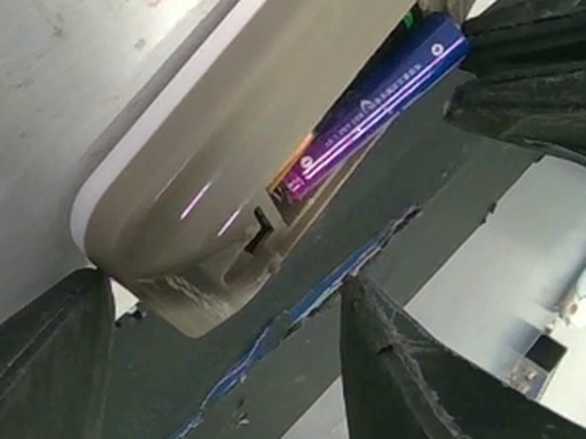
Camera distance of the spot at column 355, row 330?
Estimated at 12.3 cm.
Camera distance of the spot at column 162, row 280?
Estimated at 13.5 cm.
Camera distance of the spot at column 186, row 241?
Estimated at 13.0 cm.
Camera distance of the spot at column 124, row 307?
Estimated at 16.8 cm.
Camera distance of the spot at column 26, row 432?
Estimated at 9.4 cm.
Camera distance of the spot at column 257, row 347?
Estimated at 23.3 cm.
